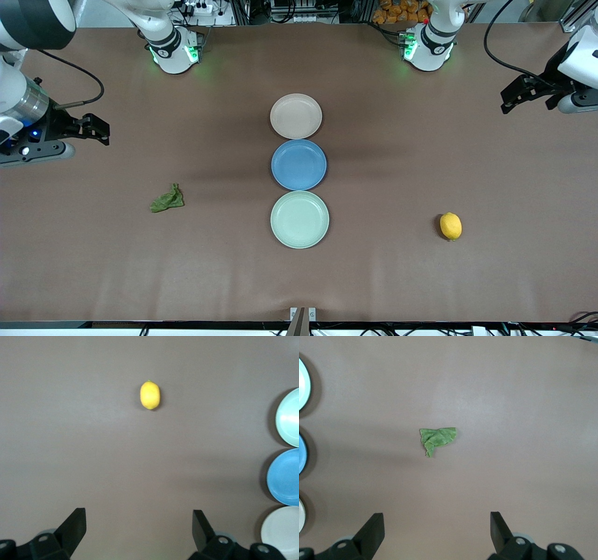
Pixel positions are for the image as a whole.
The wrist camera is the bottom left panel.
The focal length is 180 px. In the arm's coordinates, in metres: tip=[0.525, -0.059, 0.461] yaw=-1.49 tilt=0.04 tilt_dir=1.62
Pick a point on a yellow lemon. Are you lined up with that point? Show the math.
Yellow lemon: at (150, 395)
Where the gripper would land: (153, 456)
Gap right in the image: about -0.003 m
Gap up in the image: about 0.194 m
Image right, in the arm's axes = (cos(yaw), sin(yaw)) = (cos(-1.49), sin(-1.49)) = (0.081, -0.997)
Image up, in the arm's axes = (-sin(yaw), cos(yaw)) = (0.997, 0.081)
Move = gap right * image right + gap up * image up = -0.003 * (0.081, -0.997) + 0.194 * (0.997, 0.081) = (0.193, 0.019) m
Goal = tip + move = (0.525, -0.059) + (0.193, 0.019) = (0.718, -0.040) m
Length of the move = sqrt(0.193^2 + 0.019^2) = 0.194 m
Lined up (within 0.02 m)? 0.194 >= 0.02, so no
